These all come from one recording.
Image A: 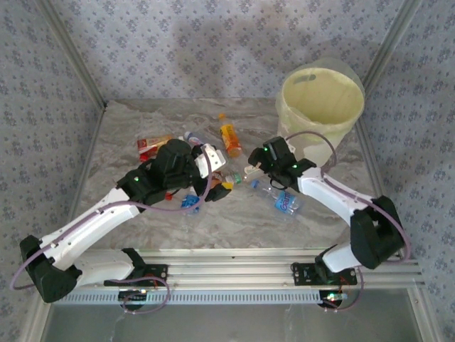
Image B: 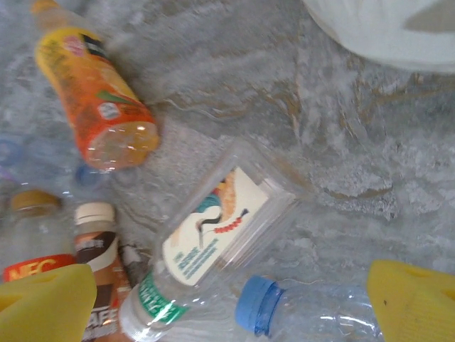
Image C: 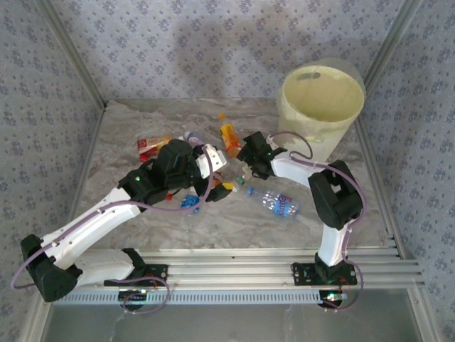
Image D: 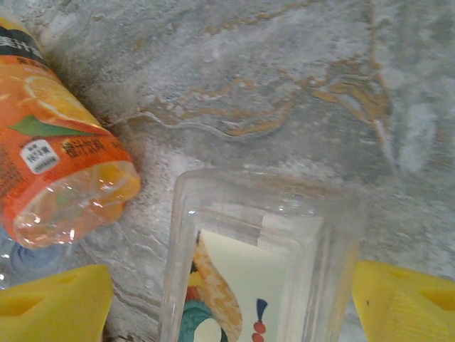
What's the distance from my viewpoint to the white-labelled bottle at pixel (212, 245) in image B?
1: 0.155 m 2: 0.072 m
1
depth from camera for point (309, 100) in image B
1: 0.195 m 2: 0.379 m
1
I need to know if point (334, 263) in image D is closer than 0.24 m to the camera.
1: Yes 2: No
1
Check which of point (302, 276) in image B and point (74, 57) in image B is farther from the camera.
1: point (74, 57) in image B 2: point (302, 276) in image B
1
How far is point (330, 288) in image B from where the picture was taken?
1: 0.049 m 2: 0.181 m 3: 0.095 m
2
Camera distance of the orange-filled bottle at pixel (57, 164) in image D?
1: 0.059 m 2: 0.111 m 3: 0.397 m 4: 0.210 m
2
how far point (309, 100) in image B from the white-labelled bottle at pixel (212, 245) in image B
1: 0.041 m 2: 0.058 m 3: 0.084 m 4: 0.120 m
4
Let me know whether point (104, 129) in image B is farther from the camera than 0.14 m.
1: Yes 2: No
1
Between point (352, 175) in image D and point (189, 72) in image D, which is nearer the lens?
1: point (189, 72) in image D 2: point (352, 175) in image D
2
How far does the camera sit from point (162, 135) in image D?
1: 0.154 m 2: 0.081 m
1
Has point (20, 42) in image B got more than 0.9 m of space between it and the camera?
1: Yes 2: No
2
